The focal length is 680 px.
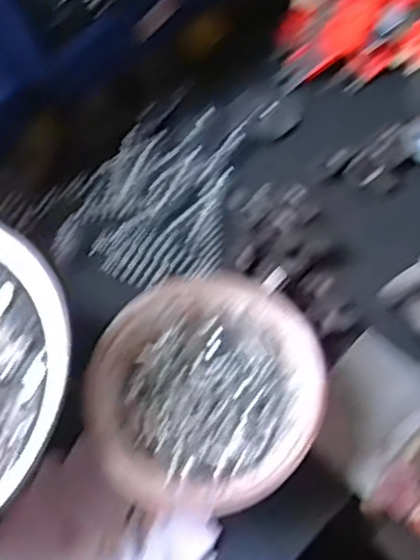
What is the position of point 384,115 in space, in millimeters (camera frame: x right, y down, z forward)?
(122, -116, 475)

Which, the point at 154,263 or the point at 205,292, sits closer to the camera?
the point at 205,292

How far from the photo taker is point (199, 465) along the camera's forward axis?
0.350 metres

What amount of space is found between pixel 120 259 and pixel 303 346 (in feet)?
0.457

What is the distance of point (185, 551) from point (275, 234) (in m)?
0.196

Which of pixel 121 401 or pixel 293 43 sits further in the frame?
pixel 293 43

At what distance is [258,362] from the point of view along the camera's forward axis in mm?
385

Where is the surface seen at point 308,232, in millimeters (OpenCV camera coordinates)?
(63, -30, 431)

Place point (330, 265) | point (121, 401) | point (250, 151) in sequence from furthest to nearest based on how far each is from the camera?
point (250, 151)
point (330, 265)
point (121, 401)

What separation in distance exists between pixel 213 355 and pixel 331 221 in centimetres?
12.1

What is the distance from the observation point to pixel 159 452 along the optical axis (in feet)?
1.169

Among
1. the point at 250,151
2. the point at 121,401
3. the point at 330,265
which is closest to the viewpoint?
the point at 121,401

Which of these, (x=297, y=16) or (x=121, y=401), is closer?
(x=121, y=401)

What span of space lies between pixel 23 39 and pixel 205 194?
0.149 meters

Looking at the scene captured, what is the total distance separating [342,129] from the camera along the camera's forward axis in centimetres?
47.3

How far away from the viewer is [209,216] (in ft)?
1.462

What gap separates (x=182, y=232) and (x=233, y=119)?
9.8 centimetres

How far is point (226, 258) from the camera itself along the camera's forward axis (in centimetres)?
42.9

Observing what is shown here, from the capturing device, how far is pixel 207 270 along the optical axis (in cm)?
42.5

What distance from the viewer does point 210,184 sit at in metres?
0.455

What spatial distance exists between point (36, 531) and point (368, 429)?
0.188 meters

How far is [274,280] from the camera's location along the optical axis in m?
0.402

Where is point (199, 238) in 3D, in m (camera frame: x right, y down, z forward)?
(-0.007, -0.027, 0.439)
